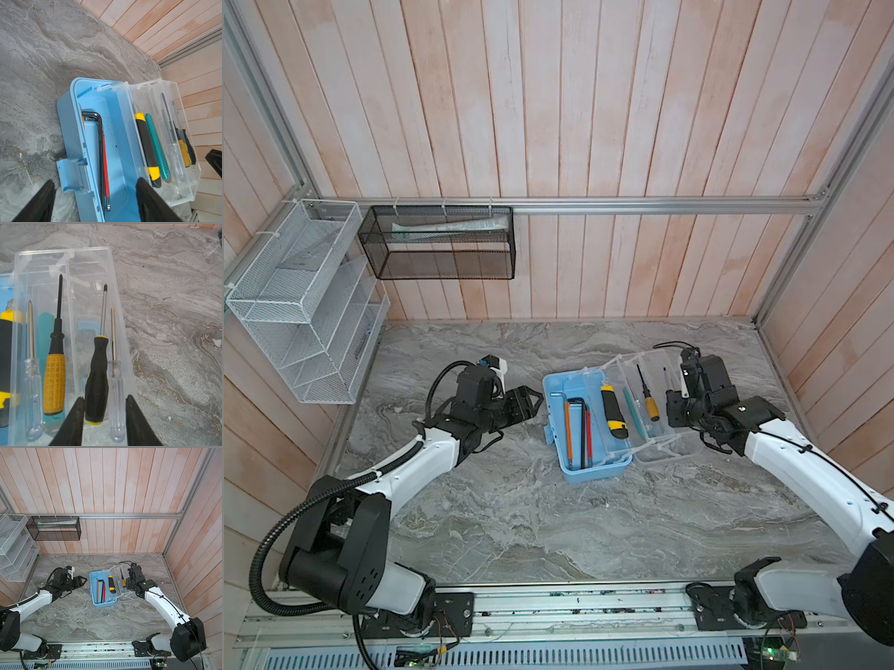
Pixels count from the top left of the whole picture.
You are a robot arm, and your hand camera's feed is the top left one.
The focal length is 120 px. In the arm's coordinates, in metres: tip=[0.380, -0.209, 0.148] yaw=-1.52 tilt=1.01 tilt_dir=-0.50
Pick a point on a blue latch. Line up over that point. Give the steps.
Blue latch: at (73, 175)
Where the gripper would land: (37, 174)
Gap right in the image: about 0.045 m
Gap up in the image: about -0.001 m
Image right, in the arm's axes = (cos(yaw), sin(yaw)) = (cos(-1.52), sin(-1.52)) = (0.051, -0.999)
Image up, in the arm's axes = (-sin(yaw), cos(yaw)) = (0.999, 0.051)
Move = gap right * image right + gap up * image up = 0.045 * (0.051, -0.999) + (-0.001) * (0.999, 0.051) = (0.001, -0.045) m
New position = tip + move = (0.380, -0.209) + (0.001, -0.045) = (0.381, -0.254) m
Distance to move = sqrt(0.001^2 + (-0.045)^2) = 0.045 m
Lined up before moving (within 0.02 m)? 0.045 >= 0.02, so no
